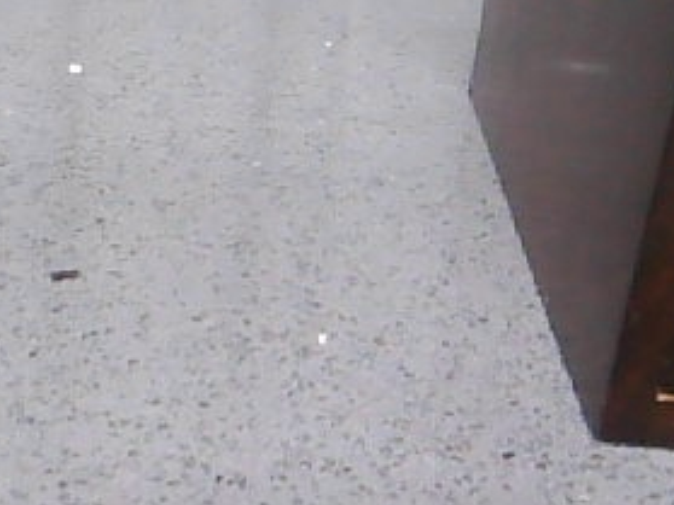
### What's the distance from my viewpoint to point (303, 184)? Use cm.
~40cm

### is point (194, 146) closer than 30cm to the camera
No

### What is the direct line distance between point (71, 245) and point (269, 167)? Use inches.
~4in

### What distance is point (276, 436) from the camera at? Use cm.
~27cm

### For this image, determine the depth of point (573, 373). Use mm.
~300mm

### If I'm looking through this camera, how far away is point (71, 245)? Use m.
~0.35m

